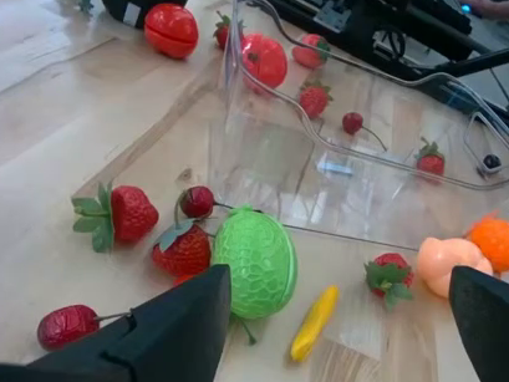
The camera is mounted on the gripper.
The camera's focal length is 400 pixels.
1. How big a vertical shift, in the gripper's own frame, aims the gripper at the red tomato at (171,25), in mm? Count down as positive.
-89
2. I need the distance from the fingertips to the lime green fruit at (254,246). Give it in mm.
103
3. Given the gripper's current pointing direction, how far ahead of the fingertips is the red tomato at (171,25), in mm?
290
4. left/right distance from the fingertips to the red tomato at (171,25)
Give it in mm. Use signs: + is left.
130
